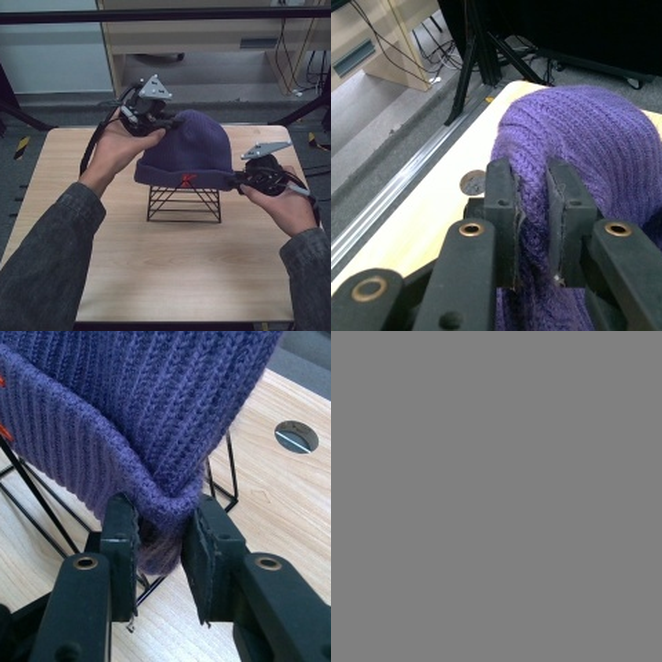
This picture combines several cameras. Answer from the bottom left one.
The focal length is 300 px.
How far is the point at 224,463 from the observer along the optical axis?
12.92 inches

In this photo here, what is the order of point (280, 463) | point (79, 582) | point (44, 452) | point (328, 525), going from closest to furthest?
point (79, 582) < point (44, 452) < point (328, 525) < point (280, 463)

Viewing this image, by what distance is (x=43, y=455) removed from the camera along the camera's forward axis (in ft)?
0.356

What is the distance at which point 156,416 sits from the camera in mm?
75

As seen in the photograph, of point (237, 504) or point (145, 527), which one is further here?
point (237, 504)

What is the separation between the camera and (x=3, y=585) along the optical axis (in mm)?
240

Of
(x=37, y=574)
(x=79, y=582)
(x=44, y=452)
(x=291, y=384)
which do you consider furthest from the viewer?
(x=291, y=384)

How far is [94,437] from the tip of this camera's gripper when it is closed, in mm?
42

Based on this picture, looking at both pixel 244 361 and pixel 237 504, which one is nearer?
pixel 244 361

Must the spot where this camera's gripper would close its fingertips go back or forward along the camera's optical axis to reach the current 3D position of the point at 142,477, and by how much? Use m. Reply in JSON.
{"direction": "back", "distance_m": 0.035}

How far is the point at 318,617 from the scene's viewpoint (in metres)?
0.053

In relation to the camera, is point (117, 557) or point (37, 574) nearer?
point (117, 557)

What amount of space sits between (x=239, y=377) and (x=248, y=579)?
0.148 ft

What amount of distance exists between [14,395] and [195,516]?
68 mm

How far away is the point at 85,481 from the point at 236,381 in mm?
59

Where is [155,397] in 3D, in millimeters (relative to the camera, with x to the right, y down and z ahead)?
(-3, -24, 73)

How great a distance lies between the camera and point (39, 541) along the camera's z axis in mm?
263

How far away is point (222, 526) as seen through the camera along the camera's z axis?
77 millimetres

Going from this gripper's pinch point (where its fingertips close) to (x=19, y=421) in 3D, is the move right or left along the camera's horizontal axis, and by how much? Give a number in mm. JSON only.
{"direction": "left", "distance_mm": 48}

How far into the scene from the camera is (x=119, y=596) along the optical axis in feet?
0.230

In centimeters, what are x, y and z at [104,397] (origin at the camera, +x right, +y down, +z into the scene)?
(-1.8, -2.9, 8.7)

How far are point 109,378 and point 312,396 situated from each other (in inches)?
15.17

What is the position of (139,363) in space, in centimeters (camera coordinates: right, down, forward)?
(-0.6, -3.2, 7.2)

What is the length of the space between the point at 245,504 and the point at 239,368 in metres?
0.247

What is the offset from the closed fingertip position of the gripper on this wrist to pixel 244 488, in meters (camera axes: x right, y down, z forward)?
(0.083, -0.014, 0.202)

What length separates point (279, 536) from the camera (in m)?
0.292
